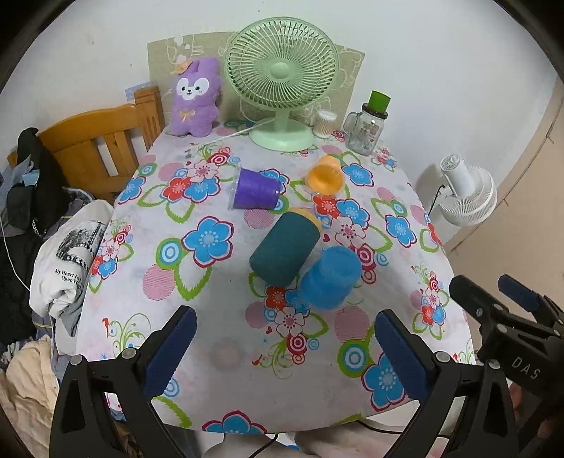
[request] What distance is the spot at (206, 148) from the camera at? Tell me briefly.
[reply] 475 mm, roughly.
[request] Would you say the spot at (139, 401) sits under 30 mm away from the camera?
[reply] No
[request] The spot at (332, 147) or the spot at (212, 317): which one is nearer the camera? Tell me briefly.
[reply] Going with the spot at (212, 317).
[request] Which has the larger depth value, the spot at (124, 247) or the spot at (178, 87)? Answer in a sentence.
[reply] It would be the spot at (178, 87).
